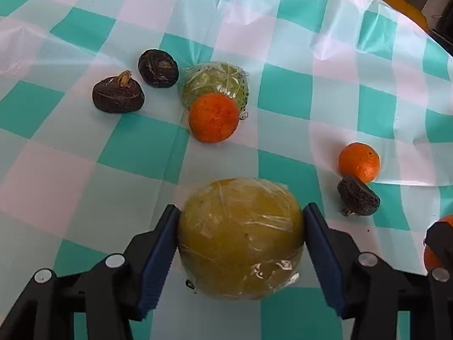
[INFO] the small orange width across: 0.038 m.
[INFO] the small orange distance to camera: 0.185 m.
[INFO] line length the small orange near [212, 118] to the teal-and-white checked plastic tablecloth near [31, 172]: 0.133 m.
